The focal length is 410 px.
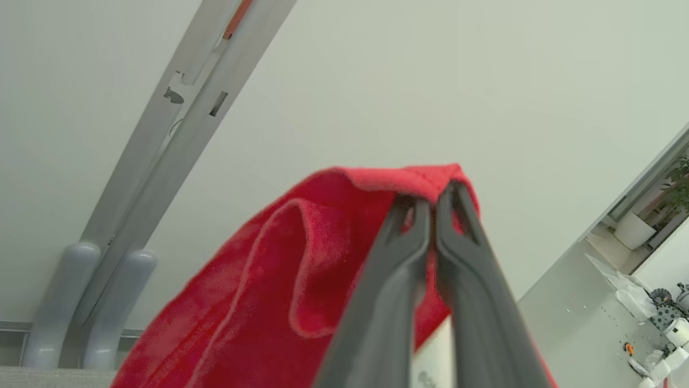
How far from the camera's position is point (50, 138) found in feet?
1.573

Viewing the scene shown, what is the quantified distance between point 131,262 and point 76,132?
0.201 metres

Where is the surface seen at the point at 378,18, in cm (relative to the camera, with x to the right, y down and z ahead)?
(4.3, -22.2, 50.6)

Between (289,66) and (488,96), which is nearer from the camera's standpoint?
(289,66)

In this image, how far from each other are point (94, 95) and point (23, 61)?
0.212 ft

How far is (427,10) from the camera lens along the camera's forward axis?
0.518 m

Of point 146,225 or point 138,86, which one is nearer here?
point 138,86

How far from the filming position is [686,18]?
26.87 inches

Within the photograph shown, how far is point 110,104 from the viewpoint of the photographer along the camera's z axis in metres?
0.476

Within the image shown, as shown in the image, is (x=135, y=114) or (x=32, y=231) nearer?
(x=135, y=114)

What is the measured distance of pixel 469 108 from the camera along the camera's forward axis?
0.641 meters

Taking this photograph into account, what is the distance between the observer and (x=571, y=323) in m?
2.181

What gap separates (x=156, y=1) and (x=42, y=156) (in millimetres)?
212

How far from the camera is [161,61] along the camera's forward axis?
462 mm

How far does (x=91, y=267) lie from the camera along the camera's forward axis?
590 mm

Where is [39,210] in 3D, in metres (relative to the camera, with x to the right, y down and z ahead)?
(-0.346, 0.018, 0.527)

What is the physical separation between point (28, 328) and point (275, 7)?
1.778 ft
